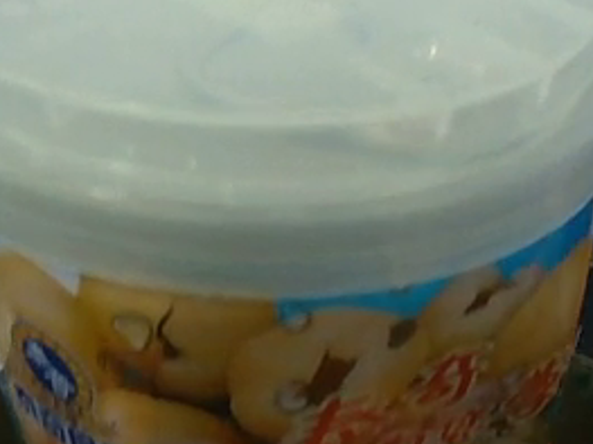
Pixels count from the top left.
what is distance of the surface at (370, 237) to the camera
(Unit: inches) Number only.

2.4

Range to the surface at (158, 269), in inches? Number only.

2.4

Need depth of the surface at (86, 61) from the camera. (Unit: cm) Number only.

6.5

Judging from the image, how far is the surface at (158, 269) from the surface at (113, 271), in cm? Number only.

0.3

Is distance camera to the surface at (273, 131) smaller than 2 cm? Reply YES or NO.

NO

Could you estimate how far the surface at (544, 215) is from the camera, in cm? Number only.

6.9

